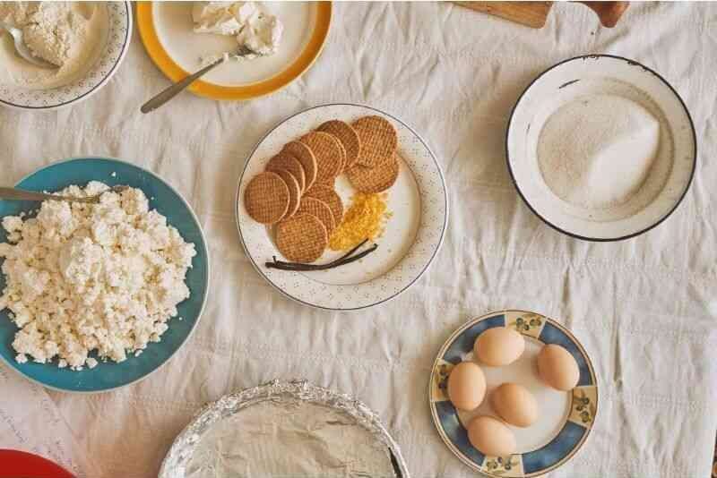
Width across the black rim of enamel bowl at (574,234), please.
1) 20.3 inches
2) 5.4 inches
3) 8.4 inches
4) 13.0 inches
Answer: 3
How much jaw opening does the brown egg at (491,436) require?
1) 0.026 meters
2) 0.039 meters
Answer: 2
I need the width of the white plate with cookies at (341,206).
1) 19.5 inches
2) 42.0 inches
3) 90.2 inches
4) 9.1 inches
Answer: 4
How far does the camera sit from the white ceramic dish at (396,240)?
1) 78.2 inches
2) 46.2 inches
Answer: 2
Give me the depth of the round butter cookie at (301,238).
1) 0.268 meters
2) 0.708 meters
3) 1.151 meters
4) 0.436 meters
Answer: 3
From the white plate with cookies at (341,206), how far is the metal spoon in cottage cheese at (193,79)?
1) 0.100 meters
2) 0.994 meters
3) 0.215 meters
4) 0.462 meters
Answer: 3
